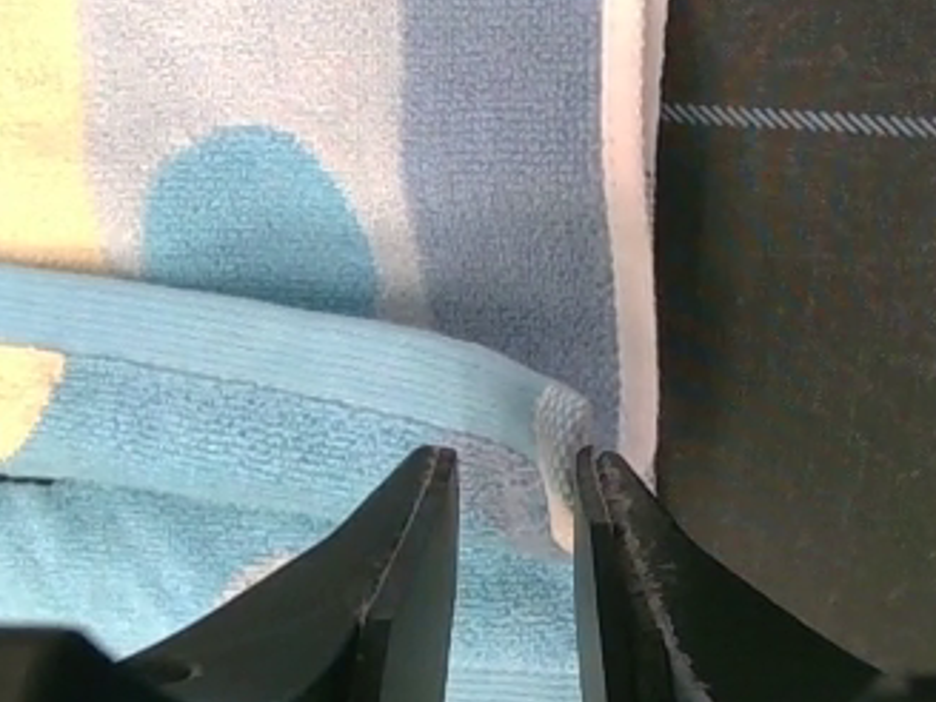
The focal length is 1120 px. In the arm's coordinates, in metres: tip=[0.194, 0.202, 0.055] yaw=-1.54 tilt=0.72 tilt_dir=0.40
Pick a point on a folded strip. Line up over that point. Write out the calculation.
Folded strip: pixel (557, 435)
Spot straight below the gripper: (551, 449)
Error right in the image ≈ 0.001 m
Error up in the image ≈ 0.002 m
Image right, in the arm's axes = (cos(yaw), sin(yaw)) = (cos(-1.54), sin(-1.54)) = (0.031, -1.000)
Image up, in the arm's axes = (-sin(yaw), cos(yaw)) = (1.000, 0.031)
Move = error right · image right + error up · image up = 0.001 · (0.031, -1.000) + 0.002 · (1.000, 0.031) = (0.002, -0.001) m
New position = tip + move = (0.194, 0.202) + (0.002, -0.001) = (0.196, 0.201) m
Length of the move = √(0.002² + (-0.001)²) = 0.002 m
Lined up before the move (within 0.02 m)? 0.002 < 0.02, so yes
